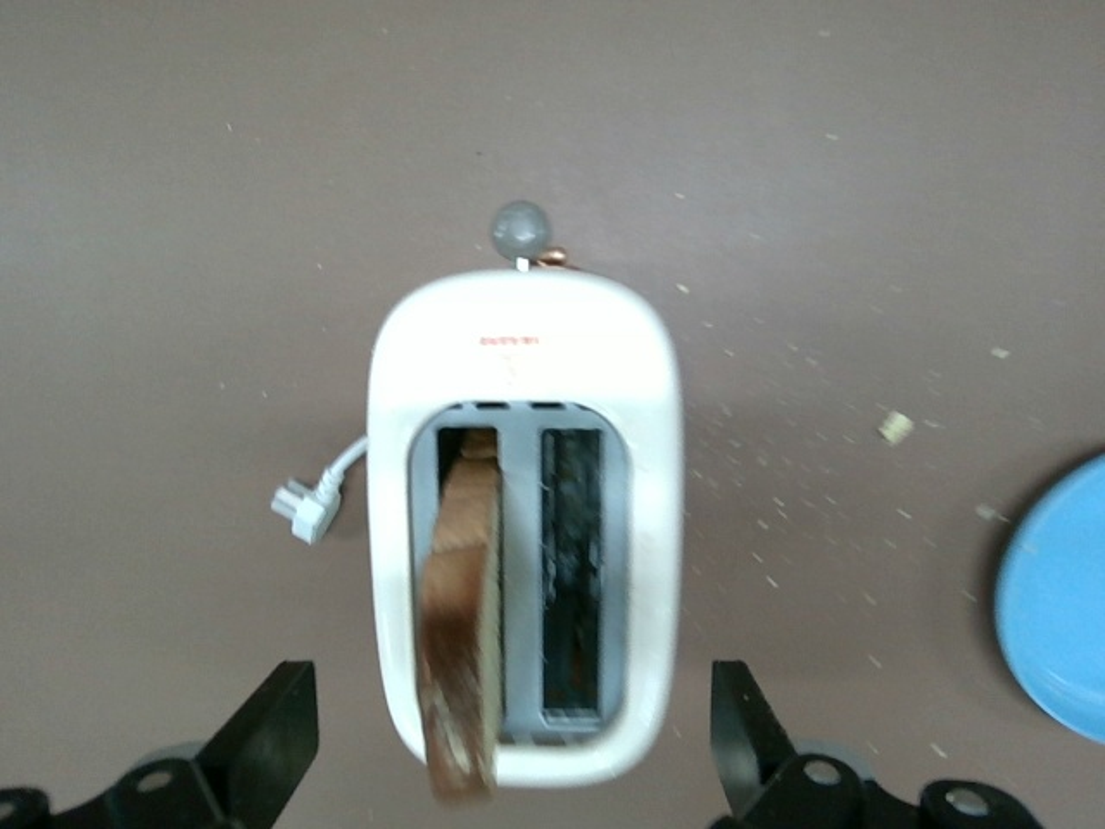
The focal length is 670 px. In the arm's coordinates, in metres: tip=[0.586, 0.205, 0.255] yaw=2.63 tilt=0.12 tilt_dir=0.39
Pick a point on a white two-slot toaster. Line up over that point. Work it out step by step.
White two-slot toaster: at (524, 517)
Spot straight below the gripper: (554, 518)
Gap right in the image ≈ -0.012 m
Gap up in the image ≈ 0.003 m
Image right, in the arm's axes = (cos(yaw), sin(yaw)) = (cos(2.63), sin(2.63)) = (-0.872, 0.490)
Image up, in the arm's axes = (-sin(yaw), cos(yaw)) = (-0.490, -0.872)
Move = gap right × image right + gap up × image up = -0.012 × (-0.872, 0.490) + 0.003 × (-0.490, -0.872) = (0.009, -0.008) m
New position = tip + move = (0.586, 0.205) + (0.009, -0.008) = (0.595, 0.197) m
Distance to move = √(0.009² + (-0.008)²) = 0.012 m
Lined up already (within 0.02 m)? 0.012 < 0.02, so yes
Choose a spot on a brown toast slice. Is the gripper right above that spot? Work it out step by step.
Brown toast slice: at (461, 639)
Spot straight below the gripper: (554, 518)
Gap right in the image ≈ -0.021 m
Gap up in the image ≈ -0.011 m
Image right, in the arm's axes = (cos(yaw), sin(yaw)) = (cos(2.63), sin(2.63)) = (-0.872, 0.490)
Image up, in the arm's axes = (-sin(yaw), cos(yaw)) = (-0.490, -0.872)
Move = gap right × image right + gap up × image up = -0.021 × (-0.872, 0.490) + (-0.011) × (-0.490, -0.872) = (0.024, -0.001) m
New position = tip + move = (0.586, 0.205) + (0.024, -0.001) = (0.610, 0.204) m
Distance to move = √(0.024² + (-0.001)²) = 0.024 m
Lined up (within 0.02 m)? 0.024 ≥ 0.02, so no
